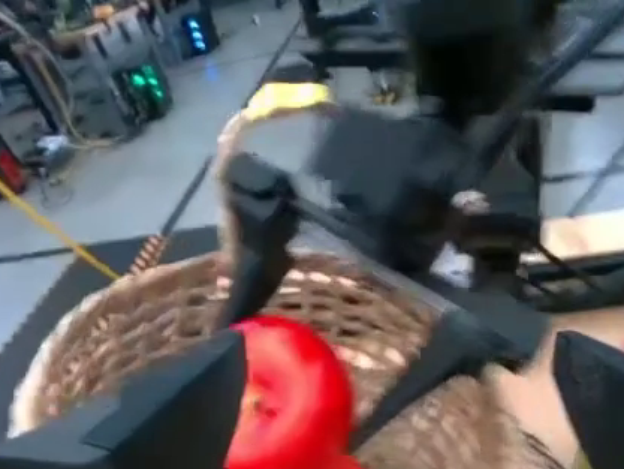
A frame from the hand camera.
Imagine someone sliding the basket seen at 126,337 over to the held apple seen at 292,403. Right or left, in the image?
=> right
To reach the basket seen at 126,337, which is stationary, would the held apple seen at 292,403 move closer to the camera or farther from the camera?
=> farther
